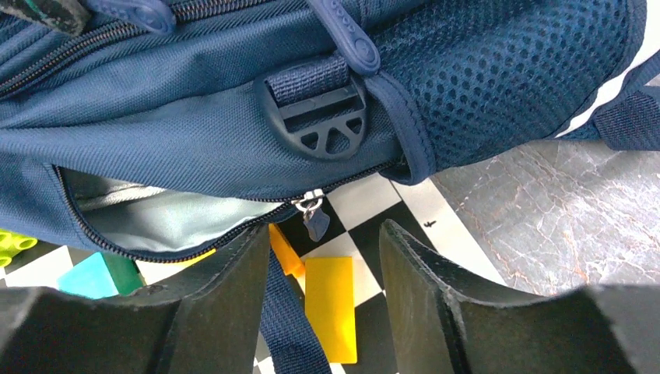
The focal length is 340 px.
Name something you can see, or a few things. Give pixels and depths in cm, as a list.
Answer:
- hard plastic buckle (319, 117): 10.6 cm

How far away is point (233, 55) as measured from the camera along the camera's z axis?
11.2 cm

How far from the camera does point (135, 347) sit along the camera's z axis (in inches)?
1.92

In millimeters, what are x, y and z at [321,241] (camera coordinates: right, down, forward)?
(-4, 30, 189)

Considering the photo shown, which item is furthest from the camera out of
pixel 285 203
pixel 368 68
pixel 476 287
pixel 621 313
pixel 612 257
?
pixel 612 257

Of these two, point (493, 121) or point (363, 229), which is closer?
point (493, 121)

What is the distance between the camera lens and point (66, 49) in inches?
4.39

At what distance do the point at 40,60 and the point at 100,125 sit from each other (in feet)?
0.094

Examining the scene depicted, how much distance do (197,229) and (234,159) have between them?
4.2cm

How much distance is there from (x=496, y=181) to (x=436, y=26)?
116mm

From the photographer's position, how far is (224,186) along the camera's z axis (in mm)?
115

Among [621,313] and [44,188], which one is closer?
[621,313]

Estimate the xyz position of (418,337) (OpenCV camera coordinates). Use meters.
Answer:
(0.022, 0.037, 0.083)

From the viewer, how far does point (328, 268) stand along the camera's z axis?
0.174 m

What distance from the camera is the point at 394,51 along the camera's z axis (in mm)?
111

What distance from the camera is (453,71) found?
4.03 inches

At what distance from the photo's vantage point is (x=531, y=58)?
10.0 cm

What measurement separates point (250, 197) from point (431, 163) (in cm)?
6.4
